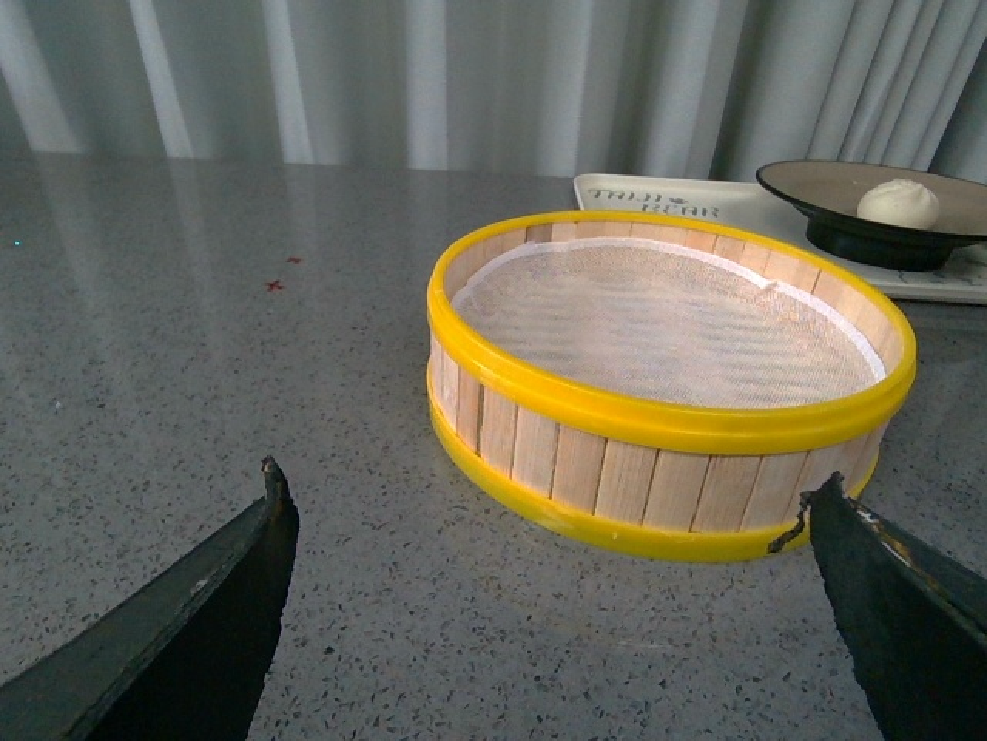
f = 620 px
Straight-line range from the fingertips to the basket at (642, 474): 4.9 inches.
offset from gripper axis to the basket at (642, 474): Right: 1.7 inches / down: 2.7 inches.
